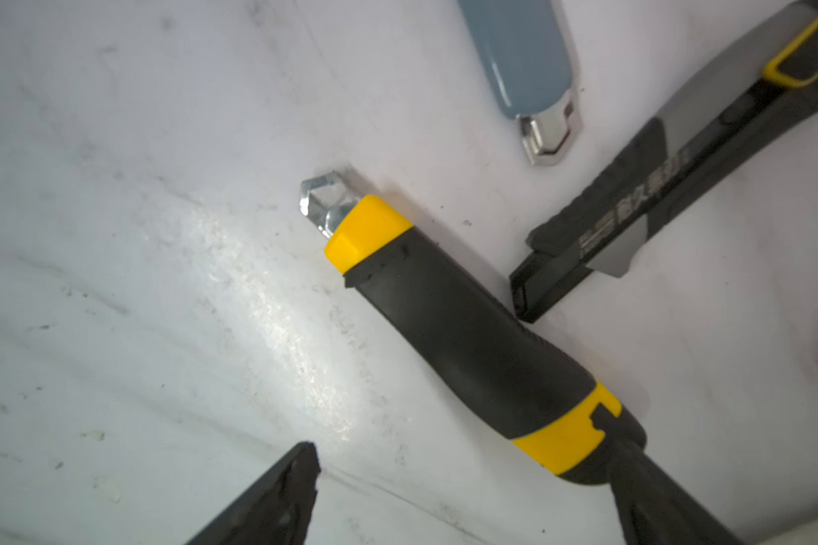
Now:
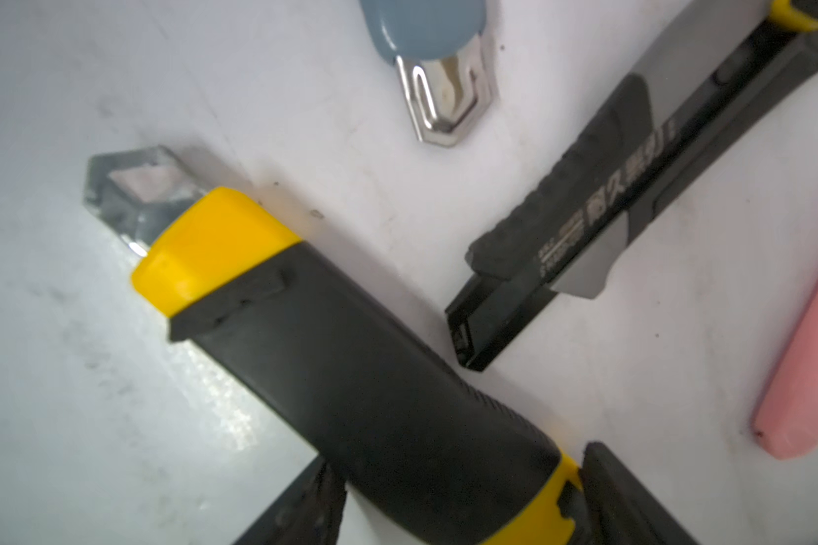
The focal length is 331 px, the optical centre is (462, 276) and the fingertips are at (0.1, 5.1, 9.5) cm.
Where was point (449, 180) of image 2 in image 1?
[552, 187]
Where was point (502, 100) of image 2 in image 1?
[586, 125]
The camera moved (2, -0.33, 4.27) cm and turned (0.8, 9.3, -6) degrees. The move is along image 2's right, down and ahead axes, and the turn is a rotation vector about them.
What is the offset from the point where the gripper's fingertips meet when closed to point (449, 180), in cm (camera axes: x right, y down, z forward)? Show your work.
Same point in image 1: (552, 187)
Lens distortion: small
With the camera's turn undone = (552, 187) rotated by (-0.8, -9.3, 6) degrees = (504, 201)
Parallax in x = 504 − 449 = 55 px
Pixels from centre = 504 − 462 = 42 px
Depth = (focal length × move right − pixels from centre × move ahead) ÷ parallax = (331 × 2 − 42 × 4.27) ÷ 55 = (662 − 179.34) ÷ 55 = 482.66 ÷ 55 = 8.8 cm
Right of the camera ≈ -0.4 cm
Down from the camera ≈ -2.4 cm
From the fingertips = (right, down, depth) − fingertips = (-0.4, -2.4, 8.8) − (0.1, 5.1, 9.5) = (-0.5, -7.5, -0.7) cm
Would the fingertips close on that exact spot? no
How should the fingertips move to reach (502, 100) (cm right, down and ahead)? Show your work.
Same point in image 1: (586, 125)
Lens distortion: small
With the camera's turn undone = (586, 125) rotated by (-0.8, -9.3, 6) degrees = (541, 148)
Parallax in y = 148 − 100 = 48 px
Pixels from centre = 148 − 276 = -128 px
Depth = (focal length × move down − pixels from centre × move ahead) ÷ parallax = (331 × (-0.33) − (-128) × 4.27) ÷ 48 = (-109.23 − (-546.56)) ÷ 48 = 437.33 ÷ 48 = 9.1 cm
Right of the camera ≈ 1.1 cm
Down from the camera ≈ -4.5 cm
From the fingertips = (right, down, depth) − fingertips = (1.1, -4.5, 9.1) − (0.1, 5.1, 9.5) = (1.0, -9.6, -0.4) cm
Would the fingertips close on that exact spot? no
